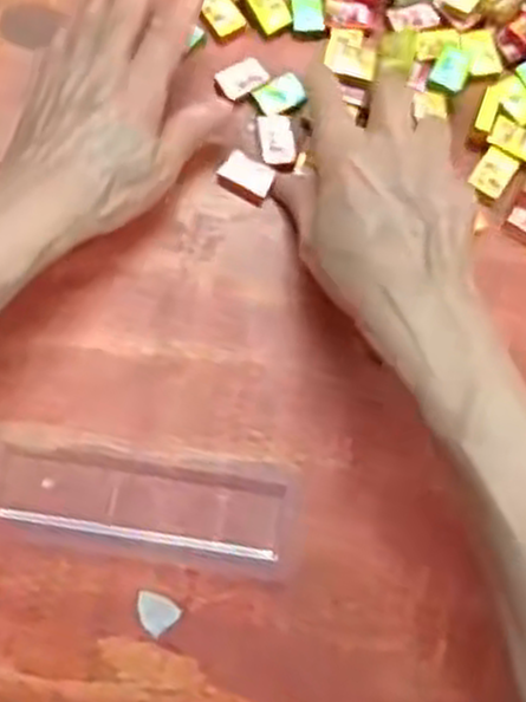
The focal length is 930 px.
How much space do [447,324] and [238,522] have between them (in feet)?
0.432

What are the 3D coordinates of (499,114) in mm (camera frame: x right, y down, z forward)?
(120, -120, 463)

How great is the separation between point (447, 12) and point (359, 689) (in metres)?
0.325

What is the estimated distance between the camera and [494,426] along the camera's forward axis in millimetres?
351

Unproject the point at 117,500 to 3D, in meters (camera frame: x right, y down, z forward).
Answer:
(-0.064, 0.063, 0.417)

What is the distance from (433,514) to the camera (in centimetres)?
42.4

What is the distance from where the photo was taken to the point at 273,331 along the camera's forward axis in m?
0.438

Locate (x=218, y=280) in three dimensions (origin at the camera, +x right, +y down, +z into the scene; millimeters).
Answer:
(-22, -34, 441)

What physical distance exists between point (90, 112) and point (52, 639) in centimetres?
22.3

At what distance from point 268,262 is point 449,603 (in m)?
0.166

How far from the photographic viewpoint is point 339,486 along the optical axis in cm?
42.6

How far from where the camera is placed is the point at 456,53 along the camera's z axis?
47.1 cm

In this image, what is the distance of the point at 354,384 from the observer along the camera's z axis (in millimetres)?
435

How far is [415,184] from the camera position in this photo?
0.394 metres

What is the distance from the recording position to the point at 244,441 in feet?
1.403

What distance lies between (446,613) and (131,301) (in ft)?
0.628

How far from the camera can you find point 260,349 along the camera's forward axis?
0.436 metres
